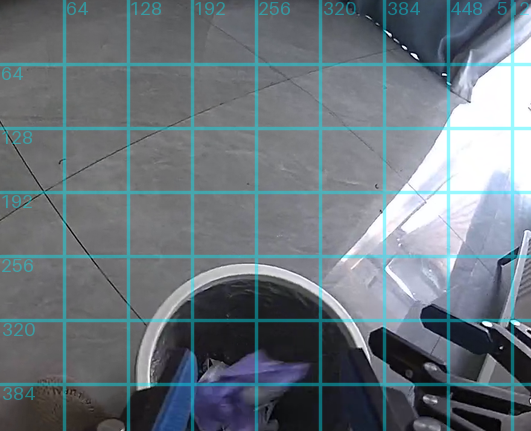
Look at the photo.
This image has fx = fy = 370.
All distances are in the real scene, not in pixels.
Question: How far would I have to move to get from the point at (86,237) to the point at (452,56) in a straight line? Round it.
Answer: 182 centimetres.

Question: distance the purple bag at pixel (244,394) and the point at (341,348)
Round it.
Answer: 14 centimetres.

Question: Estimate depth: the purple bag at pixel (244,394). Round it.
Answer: 42 centimetres.

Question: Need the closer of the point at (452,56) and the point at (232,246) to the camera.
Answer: The point at (232,246).

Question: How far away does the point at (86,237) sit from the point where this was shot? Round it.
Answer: 63 centimetres.

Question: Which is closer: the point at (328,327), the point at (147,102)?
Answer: The point at (328,327).

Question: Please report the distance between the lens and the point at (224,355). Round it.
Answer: 50 centimetres.

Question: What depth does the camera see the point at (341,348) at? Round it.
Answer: 40 centimetres.

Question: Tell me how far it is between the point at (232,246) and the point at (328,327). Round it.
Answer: 35 centimetres.

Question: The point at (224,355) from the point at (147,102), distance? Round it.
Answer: 67 centimetres.

